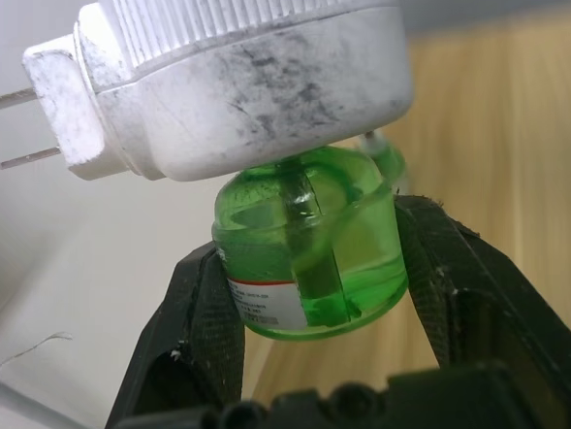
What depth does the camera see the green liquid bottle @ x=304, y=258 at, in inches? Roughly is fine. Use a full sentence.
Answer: In this image, the depth of the green liquid bottle @ x=304, y=258 is roughly 3 inches.
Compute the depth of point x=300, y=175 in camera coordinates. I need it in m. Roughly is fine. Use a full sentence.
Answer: The distance from the camera to point x=300, y=175 is 0.07 metres.
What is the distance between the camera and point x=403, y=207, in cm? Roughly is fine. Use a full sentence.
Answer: From the viewpoint of this photo, point x=403, y=207 is 9 centimetres away.
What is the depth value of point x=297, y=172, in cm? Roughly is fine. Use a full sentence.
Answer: Point x=297, y=172 lies at roughly 7 centimetres from the camera.
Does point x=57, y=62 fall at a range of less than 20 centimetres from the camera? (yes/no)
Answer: yes
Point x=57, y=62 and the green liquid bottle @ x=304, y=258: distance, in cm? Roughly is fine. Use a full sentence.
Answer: The green liquid bottle @ x=304, y=258 lies at a distance from point x=57, y=62 of about 6 centimetres.
